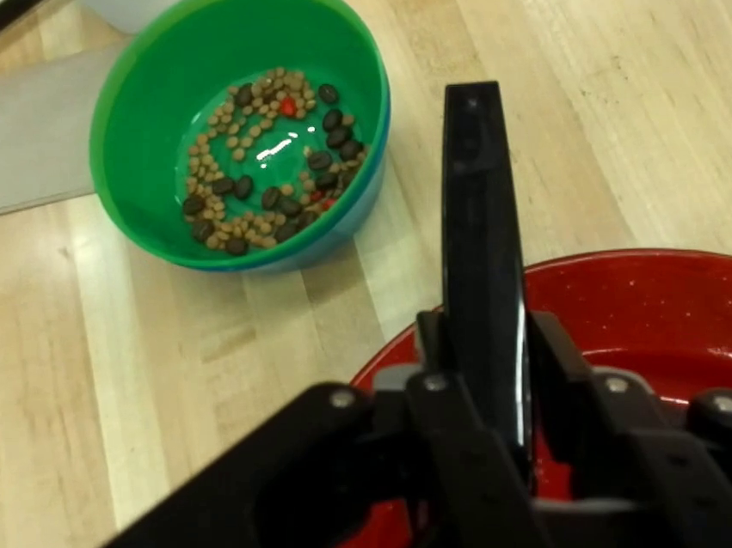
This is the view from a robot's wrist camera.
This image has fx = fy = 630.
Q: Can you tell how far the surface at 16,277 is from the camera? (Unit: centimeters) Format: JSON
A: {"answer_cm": 31.2}
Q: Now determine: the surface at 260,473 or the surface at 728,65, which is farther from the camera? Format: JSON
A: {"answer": "surface at 728,65"}
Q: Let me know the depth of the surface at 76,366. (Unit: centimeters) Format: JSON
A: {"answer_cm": 29.1}
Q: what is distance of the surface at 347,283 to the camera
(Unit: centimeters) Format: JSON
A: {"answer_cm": 27.0}
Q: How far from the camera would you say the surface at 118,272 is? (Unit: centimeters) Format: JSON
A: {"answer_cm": 29.8}
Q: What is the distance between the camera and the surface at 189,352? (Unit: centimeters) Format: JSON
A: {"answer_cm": 27.9}
